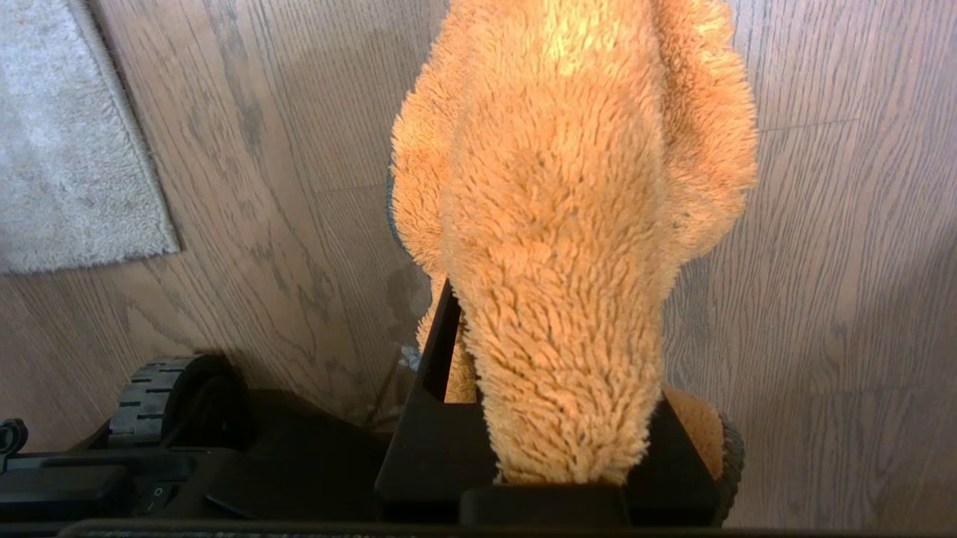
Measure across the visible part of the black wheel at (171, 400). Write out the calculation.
Actual size ≈ 12.9 cm
Endpoints: (118, 408), (243, 391)
Size in pixels = √((243 - 118)² + (408 - 391)²) = 126 px
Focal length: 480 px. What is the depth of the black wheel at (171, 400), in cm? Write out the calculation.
Depth = focal length × actual size / size in pixels = 480 × 12.9 / 126 = 49.1 cm
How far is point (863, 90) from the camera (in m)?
0.431
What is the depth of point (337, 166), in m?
0.458
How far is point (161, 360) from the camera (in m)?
0.479
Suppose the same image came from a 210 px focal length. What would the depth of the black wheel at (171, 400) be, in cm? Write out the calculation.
Depth = focal length × actual size / size in pixels = 210 × 12.9 / 126 = 21.5 cm
